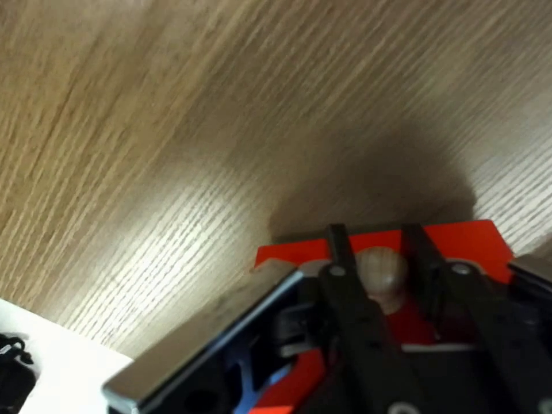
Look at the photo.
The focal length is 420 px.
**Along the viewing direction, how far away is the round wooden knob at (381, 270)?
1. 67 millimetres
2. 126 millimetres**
2.

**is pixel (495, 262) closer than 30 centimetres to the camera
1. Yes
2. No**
1.

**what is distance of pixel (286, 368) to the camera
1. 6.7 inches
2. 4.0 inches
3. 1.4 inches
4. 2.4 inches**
2.

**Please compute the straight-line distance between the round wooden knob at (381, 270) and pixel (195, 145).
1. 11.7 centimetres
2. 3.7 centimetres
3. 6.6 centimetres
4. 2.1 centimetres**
1.

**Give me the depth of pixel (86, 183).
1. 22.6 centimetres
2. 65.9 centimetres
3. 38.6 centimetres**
1.

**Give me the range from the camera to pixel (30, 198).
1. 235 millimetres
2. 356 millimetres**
1.

